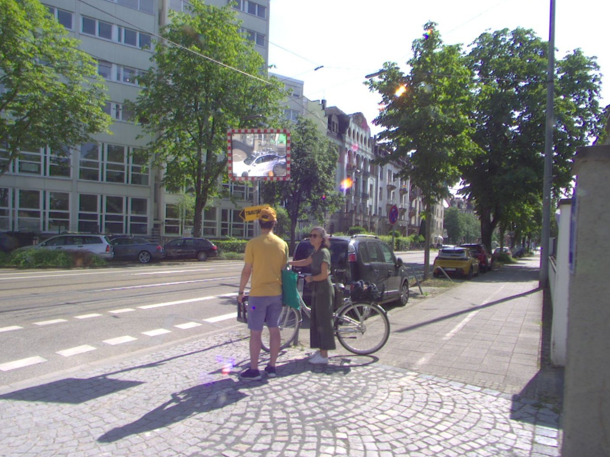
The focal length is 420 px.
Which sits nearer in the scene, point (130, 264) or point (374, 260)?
point (374, 260)

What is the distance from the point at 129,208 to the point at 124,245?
1065 cm

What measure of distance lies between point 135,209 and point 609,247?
37.8 meters

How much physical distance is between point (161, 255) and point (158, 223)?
630 inches

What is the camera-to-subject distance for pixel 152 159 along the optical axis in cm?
3288

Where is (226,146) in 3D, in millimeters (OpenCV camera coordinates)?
(-1079, -1081, 5791)

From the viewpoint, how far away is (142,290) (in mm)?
11164

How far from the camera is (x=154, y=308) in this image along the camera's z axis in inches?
343

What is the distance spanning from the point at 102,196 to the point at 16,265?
15.1 meters

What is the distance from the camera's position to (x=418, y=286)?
13.0m

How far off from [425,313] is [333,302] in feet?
15.2

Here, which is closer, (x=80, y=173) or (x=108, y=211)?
(x=80, y=173)

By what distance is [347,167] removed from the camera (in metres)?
62.6

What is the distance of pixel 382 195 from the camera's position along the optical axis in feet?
257

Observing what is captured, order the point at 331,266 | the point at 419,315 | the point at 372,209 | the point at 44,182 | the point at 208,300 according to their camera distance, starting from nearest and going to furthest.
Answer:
the point at 331,266
the point at 419,315
the point at 208,300
the point at 44,182
the point at 372,209

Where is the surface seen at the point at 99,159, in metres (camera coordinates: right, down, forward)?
(-15.22, -4.88, 30.72)

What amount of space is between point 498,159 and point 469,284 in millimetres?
13133

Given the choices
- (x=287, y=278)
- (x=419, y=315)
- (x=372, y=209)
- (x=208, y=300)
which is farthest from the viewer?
(x=372, y=209)

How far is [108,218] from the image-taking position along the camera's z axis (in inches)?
1224

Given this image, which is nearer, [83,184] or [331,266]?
[331,266]

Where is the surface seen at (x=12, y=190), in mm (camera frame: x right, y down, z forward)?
(-19708, -2490, 27622)

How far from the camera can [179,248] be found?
25.0 m

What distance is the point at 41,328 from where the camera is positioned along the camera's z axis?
253 inches
